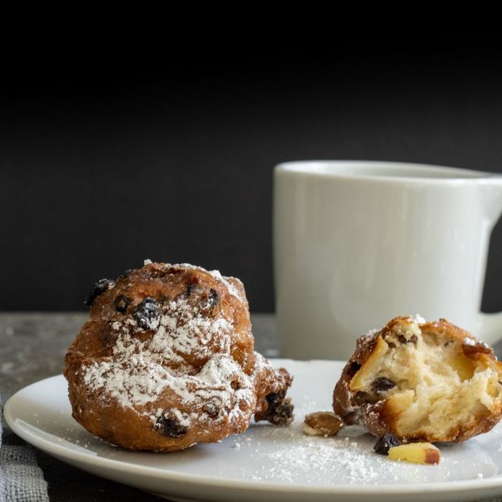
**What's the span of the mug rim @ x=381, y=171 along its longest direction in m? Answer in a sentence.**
The longest measurement of the mug rim @ x=381, y=171 is around 0.095 metres.

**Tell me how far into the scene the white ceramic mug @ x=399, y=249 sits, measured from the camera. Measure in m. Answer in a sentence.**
Seen from the camera, the white ceramic mug @ x=399, y=249 lies at a depth of 0.674 metres.

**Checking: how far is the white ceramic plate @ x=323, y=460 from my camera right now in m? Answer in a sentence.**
The camera sees the white ceramic plate @ x=323, y=460 at a depth of 0.523 metres.

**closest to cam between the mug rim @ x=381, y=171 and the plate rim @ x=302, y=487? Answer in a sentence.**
Looking at the mug rim @ x=381, y=171 and the plate rim @ x=302, y=487, the camera sits closer to the plate rim.

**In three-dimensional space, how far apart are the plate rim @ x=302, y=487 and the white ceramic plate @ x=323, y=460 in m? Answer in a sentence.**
The real-world distance between the plate rim @ x=302, y=487 and the white ceramic plate @ x=323, y=460 is approximately 0.051 metres.

